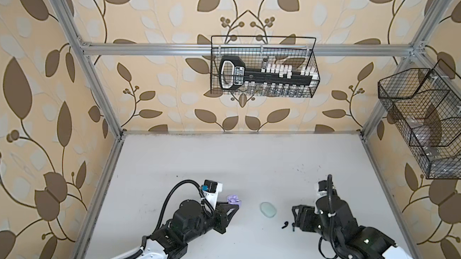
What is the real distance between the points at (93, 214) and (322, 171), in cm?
94.2
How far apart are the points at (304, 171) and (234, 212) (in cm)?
44.4
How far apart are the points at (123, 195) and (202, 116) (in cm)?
48.4
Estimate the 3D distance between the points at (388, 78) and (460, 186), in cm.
39.3
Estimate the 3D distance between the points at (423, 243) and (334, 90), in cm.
65.4
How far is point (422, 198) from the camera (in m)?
0.92
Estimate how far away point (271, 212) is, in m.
0.94
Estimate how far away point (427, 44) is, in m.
0.89
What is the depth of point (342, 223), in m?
0.57
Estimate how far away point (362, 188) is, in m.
1.04
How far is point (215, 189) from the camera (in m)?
0.72
